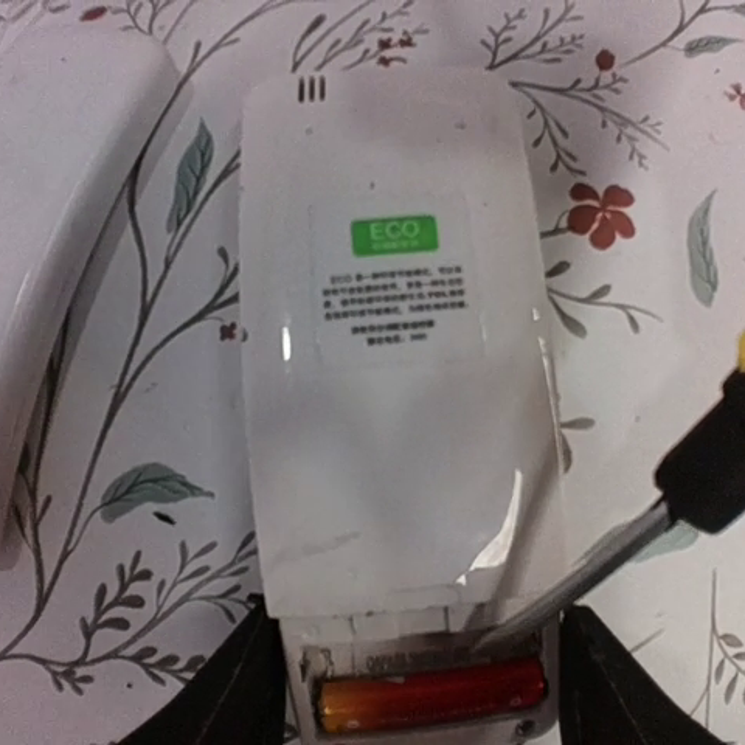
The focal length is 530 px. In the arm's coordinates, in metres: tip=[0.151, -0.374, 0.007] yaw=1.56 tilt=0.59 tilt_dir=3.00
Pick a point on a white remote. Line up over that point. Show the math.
White remote: pixel (30, 163)
Where the gripper would land: (422, 633)
Offset right in the picture: about -0.087 m
Offset up in the picture: about 0.095 m
Picture right, in the arm's axes = (cos(yaw), sin(yaw)) = (cos(1.56), sin(1.56)) = (0.011, 1.000)
Picture up, in the arm's axes = (-sin(yaw), cos(yaw)) = (-1.000, 0.011)
Move = offset right * picture right + offset up * picture up = -0.087 * (0.011, 1.000) + 0.095 * (-1.000, 0.011) = (-0.096, -0.086) m
Goal = tip + move = (0.151, -0.374) + (-0.096, -0.086) = (0.055, -0.460) m
Distance to move = sqrt((-0.096)^2 + (-0.086)^2) = 0.129 m
Already lined up (within 0.02 m)? 0.129 >= 0.02, so no
